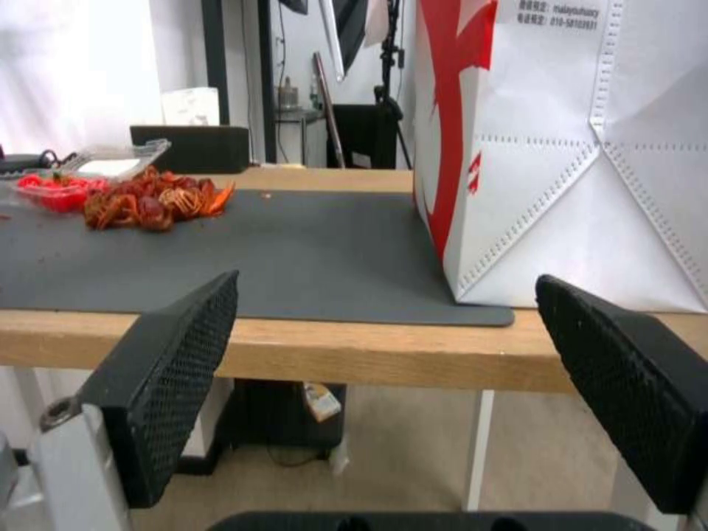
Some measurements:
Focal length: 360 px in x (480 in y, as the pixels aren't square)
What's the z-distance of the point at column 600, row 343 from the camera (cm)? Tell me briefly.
About 8.9 centimetres from the camera.

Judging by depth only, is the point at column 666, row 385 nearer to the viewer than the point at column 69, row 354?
yes

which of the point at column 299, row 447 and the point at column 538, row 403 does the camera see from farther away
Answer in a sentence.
The point at column 538, row 403 is farther.

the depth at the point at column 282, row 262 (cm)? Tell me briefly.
Around 35.4 centimetres.

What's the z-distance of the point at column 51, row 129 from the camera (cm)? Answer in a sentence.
It's about 87.2 centimetres away.

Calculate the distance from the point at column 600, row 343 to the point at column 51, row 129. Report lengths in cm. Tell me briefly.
Around 116.3 centimetres.

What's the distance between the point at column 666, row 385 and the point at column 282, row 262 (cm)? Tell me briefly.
31.5 centimetres or so.

